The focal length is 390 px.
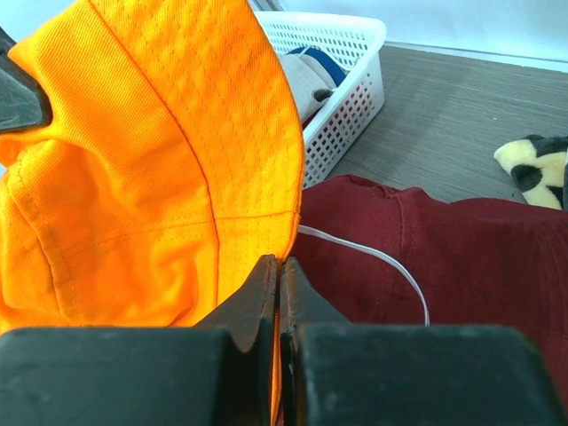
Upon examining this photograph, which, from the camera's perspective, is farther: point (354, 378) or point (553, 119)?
point (553, 119)

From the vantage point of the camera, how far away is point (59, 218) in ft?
0.505

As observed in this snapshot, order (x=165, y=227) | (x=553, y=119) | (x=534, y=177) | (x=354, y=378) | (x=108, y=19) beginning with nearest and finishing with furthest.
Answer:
1. (x=354, y=378)
2. (x=108, y=19)
3. (x=165, y=227)
4. (x=534, y=177)
5. (x=553, y=119)

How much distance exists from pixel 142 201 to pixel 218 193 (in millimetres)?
34

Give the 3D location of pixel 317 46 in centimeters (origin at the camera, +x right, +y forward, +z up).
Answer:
(5.0, 57.0, 24.7)

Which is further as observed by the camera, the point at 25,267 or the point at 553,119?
the point at 553,119

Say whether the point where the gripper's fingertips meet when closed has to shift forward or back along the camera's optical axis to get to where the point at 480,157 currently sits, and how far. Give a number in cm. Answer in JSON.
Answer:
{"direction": "forward", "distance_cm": 25.6}

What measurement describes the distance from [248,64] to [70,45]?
6.5cm

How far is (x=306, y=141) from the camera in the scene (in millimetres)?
417

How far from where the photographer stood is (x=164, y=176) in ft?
0.528

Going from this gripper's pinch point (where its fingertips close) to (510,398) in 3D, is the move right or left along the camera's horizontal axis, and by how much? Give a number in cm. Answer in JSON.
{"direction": "right", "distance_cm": 2.1}

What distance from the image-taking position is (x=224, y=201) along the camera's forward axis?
162 mm

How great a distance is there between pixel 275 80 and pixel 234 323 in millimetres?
94

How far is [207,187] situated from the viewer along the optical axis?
0.540 ft

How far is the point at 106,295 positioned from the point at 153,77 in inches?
3.77

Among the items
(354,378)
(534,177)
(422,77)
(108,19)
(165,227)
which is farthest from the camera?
(422,77)

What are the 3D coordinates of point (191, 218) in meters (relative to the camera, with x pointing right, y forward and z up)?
(-0.041, 0.168, -0.003)

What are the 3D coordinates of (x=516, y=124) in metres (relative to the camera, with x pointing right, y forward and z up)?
(0.244, 0.398, 0.092)

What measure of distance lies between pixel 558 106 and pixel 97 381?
0.471 meters

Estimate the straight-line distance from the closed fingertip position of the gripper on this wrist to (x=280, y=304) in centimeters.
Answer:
4.8

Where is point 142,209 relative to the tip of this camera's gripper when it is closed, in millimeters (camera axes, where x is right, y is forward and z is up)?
(-59, 17, 22)

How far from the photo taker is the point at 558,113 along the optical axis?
1.240 feet

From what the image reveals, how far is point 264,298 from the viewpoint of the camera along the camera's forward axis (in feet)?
0.321

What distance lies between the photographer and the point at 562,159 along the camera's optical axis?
32.6 cm

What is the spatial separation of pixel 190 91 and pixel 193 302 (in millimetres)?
92

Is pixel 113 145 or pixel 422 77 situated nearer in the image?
pixel 113 145

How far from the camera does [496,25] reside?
439mm
